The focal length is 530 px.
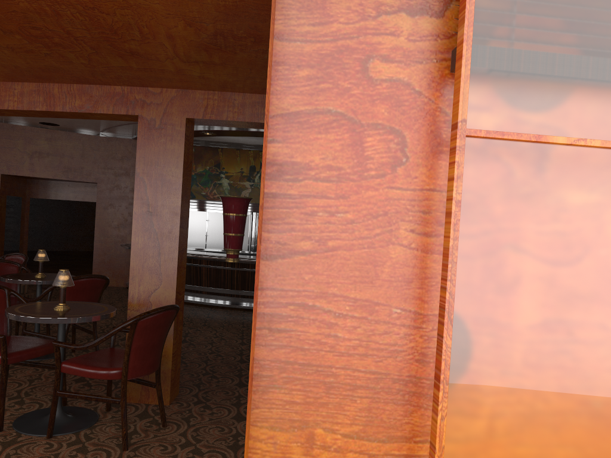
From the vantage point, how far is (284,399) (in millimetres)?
1310

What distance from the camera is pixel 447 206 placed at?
123cm

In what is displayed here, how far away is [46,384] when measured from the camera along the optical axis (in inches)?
160

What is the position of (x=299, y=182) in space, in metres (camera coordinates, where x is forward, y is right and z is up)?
(1.30, -0.02, 0.13)

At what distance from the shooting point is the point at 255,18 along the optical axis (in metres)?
2.35

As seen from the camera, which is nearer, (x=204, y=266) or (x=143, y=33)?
(x=143, y=33)

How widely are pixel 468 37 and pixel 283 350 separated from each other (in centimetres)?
86

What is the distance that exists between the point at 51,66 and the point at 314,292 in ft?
9.46

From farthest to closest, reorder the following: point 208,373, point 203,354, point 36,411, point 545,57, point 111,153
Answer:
point 111,153 → point 203,354 → point 208,373 → point 36,411 → point 545,57

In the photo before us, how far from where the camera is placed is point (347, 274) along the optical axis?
1311mm

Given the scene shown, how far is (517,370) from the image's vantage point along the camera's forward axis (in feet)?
4.09

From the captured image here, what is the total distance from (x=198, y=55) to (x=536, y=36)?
2110 mm

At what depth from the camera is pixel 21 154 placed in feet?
38.3

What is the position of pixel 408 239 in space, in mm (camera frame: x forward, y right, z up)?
(1318, 256, -8)

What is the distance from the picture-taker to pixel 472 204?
4.02ft

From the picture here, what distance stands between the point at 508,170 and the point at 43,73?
11.0 ft

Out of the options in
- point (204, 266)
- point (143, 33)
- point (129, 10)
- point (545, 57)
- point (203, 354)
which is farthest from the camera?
point (204, 266)

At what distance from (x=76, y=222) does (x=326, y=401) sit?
24.9m

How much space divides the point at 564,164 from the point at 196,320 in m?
8.38

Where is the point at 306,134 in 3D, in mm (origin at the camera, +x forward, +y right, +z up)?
(1297, 2, 250)

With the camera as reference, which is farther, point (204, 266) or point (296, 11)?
point (204, 266)

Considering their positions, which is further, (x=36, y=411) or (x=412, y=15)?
(x=36, y=411)

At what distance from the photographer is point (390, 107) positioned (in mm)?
1308
